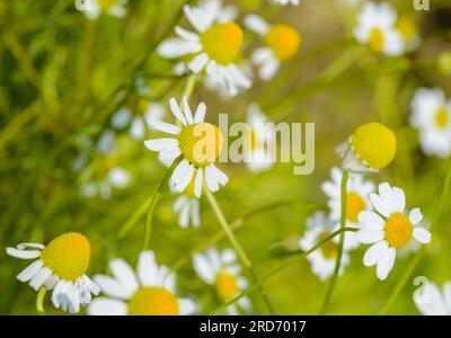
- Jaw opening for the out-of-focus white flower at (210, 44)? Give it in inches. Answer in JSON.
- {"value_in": 0.8}
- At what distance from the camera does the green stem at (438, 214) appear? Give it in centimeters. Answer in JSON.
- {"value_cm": 20.6}
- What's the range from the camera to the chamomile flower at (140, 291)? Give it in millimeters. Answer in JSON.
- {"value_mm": 204}
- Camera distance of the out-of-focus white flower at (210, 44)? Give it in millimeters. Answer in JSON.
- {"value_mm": 233}
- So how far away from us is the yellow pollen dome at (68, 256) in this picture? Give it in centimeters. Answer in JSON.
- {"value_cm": 19.3}
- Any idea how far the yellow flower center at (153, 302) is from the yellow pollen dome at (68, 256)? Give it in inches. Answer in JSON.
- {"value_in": 0.7}
